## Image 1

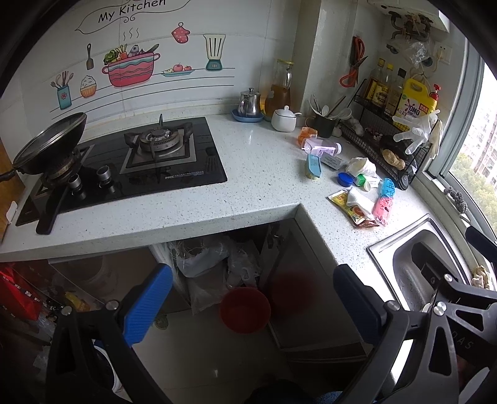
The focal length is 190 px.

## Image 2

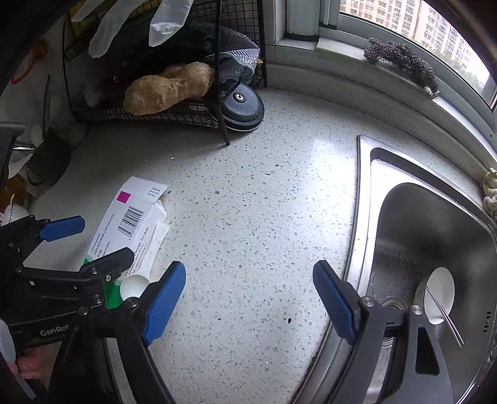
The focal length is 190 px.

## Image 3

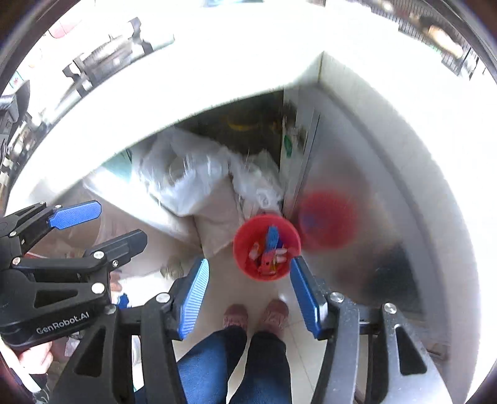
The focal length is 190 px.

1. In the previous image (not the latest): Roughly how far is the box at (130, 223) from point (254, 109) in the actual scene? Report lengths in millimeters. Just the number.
185
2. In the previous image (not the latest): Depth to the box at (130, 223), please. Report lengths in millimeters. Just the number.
148
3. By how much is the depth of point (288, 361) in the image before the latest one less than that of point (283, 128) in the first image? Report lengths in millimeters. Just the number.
549
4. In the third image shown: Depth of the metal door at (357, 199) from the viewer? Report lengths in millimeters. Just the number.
211
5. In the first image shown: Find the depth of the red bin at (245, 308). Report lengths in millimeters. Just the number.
923
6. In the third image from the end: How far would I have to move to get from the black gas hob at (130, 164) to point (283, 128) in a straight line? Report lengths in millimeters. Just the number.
535
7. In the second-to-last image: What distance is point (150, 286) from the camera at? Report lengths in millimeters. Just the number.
84
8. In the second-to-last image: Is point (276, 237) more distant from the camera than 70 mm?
yes
